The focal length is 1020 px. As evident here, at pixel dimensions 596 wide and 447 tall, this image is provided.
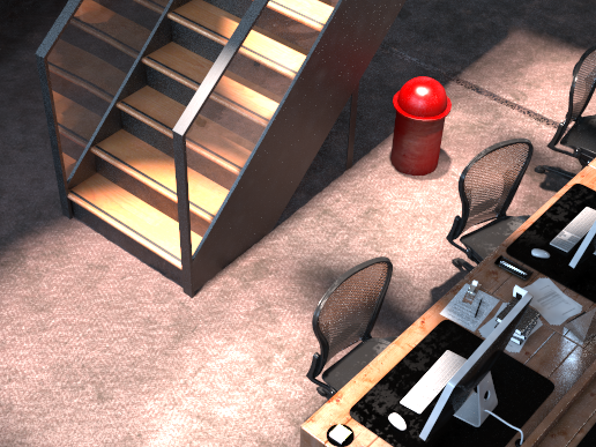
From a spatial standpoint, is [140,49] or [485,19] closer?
[140,49]

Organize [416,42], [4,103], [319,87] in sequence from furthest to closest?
[416,42], [4,103], [319,87]

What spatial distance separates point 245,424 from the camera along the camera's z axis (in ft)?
18.9

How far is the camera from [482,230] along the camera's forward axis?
6.37m

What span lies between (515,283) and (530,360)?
1.82 feet

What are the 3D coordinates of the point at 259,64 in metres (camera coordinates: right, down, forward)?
(-0.22, -0.92, 5.95)

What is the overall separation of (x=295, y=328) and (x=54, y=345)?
1.44 meters

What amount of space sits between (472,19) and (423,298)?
11.6ft

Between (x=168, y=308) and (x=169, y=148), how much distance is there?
1.10 m

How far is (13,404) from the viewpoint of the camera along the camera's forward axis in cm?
581

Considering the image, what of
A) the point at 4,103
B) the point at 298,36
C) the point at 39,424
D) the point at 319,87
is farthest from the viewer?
the point at 4,103

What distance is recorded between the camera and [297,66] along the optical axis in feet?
20.6

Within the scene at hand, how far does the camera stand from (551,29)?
901 centimetres

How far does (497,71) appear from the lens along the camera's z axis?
8.50 meters

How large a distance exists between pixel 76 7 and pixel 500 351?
10.7ft

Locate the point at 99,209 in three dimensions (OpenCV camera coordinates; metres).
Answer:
(-1.29, -0.09, 6.74)

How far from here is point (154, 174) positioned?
263 inches

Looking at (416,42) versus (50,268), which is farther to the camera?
(416,42)

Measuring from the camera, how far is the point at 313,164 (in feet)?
24.6

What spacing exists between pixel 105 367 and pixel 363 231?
2.00 m

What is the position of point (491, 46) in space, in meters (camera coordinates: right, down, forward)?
(1.66, -1.51, 8.77)

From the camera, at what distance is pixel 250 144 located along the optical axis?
20.6 feet

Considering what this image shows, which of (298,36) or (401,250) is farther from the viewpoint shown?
(401,250)
